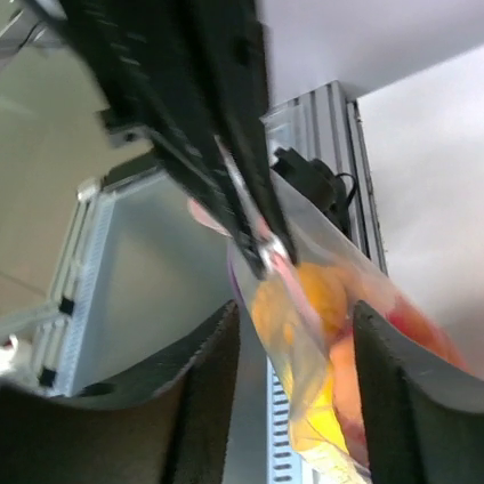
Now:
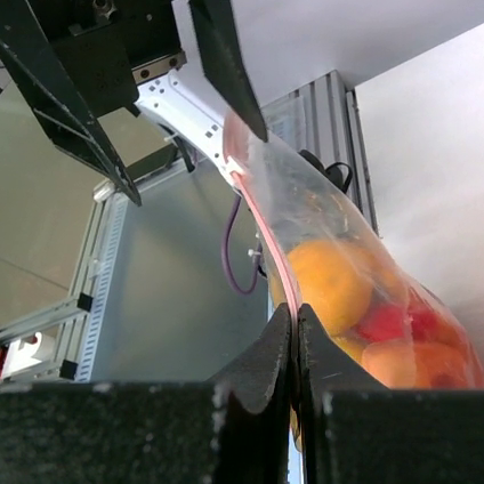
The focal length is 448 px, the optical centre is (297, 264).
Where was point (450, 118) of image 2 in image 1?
[454, 134]
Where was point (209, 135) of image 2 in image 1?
hidden
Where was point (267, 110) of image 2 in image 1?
[267, 117]
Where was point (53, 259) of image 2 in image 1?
[23, 259]
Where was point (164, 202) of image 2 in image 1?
[154, 205]
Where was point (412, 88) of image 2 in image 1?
[415, 103]
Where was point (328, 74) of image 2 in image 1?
[329, 84]
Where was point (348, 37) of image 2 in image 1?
[352, 48]
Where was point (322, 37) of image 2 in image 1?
[326, 46]
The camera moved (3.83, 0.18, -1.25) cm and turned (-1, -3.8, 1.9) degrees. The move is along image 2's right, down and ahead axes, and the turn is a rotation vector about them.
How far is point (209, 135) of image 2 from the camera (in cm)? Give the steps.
In image 1: hidden, so can't triangulate
Estimated depth ≈ 50.3 cm
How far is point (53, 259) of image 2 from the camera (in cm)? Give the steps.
In image 1: (23, 259)
Lens distortion: small
With the camera's turn undone = (23, 259) rotated by (1, 3.8, -1.9) degrees = (62, 260)
Shift in x = 62 - 53 = 9 px, too small to triangulate
Estimated depth ≈ 160.5 cm
